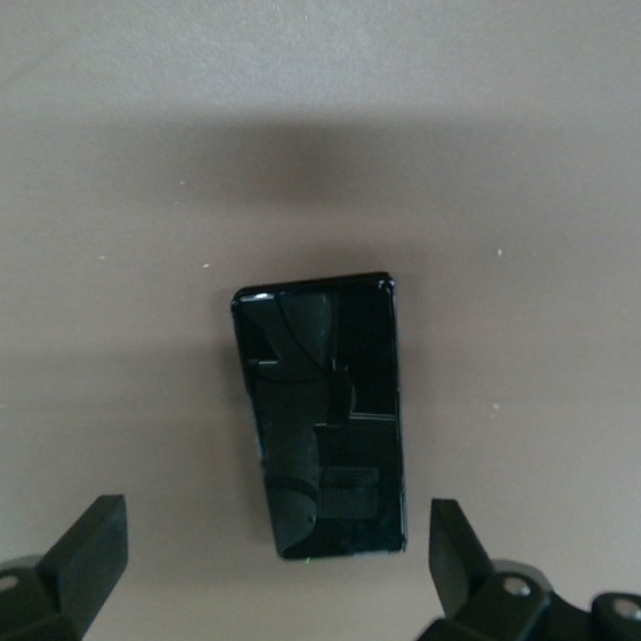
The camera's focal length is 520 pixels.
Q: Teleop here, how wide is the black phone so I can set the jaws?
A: 6.7 centimetres
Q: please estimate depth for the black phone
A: 22.7 centimetres
